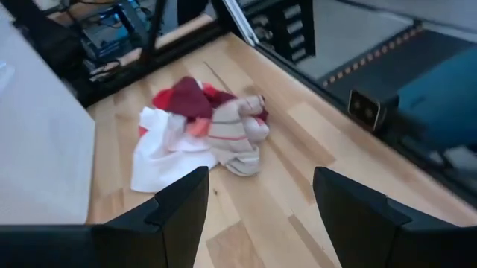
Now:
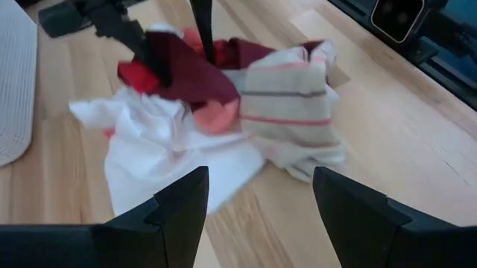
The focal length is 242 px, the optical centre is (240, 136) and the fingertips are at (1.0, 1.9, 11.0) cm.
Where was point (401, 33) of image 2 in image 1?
[372, 124]
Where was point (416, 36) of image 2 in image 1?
[383, 127]
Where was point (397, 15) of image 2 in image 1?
[365, 110]
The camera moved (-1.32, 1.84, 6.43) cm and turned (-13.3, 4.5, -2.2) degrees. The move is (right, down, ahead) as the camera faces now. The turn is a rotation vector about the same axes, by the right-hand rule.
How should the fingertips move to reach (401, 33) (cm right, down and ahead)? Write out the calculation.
Same point in image 1: (372, 124)
Lens distortion: small
Corrected for the turn = (372, 124) rotated by (13.3, -4.5, 2.2) degrees = (354, 72)
Disparity in x = 354 - 401 = -47 px
Pixels from centre = 354 - 240 = 114 px
Depth = (focal length * move right - pixels from centre * move ahead) / disparity = (242 * (-1.32) - 114 * 6.43) / (-47) = (-319.44 - 733.02) / (-47) = -1052.46 / (-47) = 22.4 cm
Right of the camera ≈ 15.1 cm
Down from the camera ≈ -9.6 cm
From the fingertips = (right, down, depth) - fingertips = (15.1, -9.6, 22.4) - (1.0, 1.9, 11.0) = (14.1, -11.5, 11.4) cm
Is that point where the fingertips would close? no
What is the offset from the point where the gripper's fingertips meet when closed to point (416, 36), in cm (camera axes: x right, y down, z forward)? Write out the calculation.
Same point in image 1: (383, 127)
Lens distortion: small
Corrected for the turn = (383, 127) rotated by (13.3, -4.5, 2.2) degrees = (364, 76)
Disparity in x = 364 - 416 = -52 px
Pixels from centre = 364 - 240 = 124 px
Depth = (focal length * move right - pixels from centre * move ahead) / disparity = (242 * (-1.32) - 124 * 6.43) / (-52) = (-319.44 - 797.32) / (-52) = -1116.76 / (-52) = 21.5 cm
Right of the camera ≈ 15.8 cm
Down from the camera ≈ -9.0 cm
From the fingertips = (right, down, depth) - fingertips = (15.8, -9.0, 21.5) - (1.0, 1.9, 11.0) = (14.8, -10.9, 10.5) cm
Is that point where the fingertips would close? no
